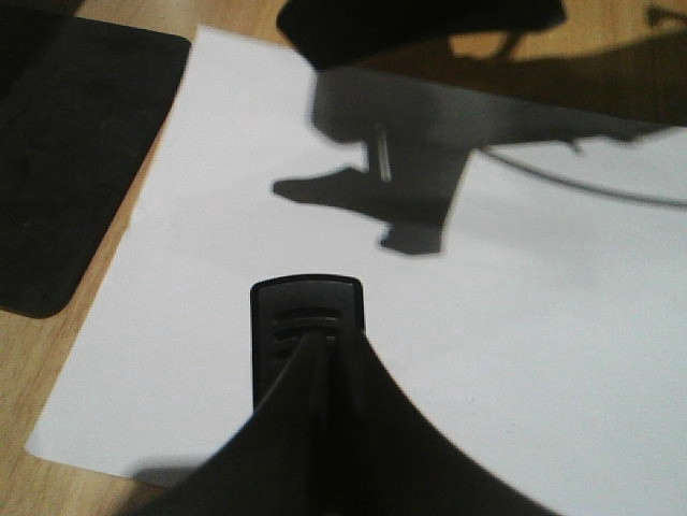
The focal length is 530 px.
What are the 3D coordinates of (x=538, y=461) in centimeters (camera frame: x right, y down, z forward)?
(7.9, 8.6, 20.5)

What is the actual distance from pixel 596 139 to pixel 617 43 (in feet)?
0.23

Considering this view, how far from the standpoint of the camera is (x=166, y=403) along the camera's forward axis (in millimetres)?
214

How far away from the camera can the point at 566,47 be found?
299 millimetres

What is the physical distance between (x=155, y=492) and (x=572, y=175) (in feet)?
0.76

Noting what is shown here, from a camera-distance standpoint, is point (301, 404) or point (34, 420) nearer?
point (301, 404)

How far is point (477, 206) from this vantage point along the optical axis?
258 mm

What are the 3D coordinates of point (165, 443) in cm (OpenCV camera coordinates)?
(-6.4, 8.0, 20.8)

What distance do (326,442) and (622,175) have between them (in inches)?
9.27

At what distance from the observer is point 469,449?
20.7 centimetres

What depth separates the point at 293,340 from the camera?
0.453 feet

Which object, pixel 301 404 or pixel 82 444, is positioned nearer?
pixel 301 404

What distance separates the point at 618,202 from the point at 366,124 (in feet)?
0.42

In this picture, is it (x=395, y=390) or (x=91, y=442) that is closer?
(x=395, y=390)

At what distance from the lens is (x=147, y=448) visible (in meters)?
0.21

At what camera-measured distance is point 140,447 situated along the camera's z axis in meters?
0.21

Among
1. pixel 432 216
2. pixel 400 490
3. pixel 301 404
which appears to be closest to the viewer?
pixel 400 490

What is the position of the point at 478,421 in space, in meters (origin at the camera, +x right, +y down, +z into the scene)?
(0.058, 0.073, 0.212)

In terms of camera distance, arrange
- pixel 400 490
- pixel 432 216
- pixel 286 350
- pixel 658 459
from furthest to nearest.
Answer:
pixel 432 216
pixel 658 459
pixel 286 350
pixel 400 490

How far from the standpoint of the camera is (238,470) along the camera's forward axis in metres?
0.07

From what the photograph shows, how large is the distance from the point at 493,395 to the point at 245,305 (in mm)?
110

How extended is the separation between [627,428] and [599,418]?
0.01m

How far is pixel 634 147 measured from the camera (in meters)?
0.27
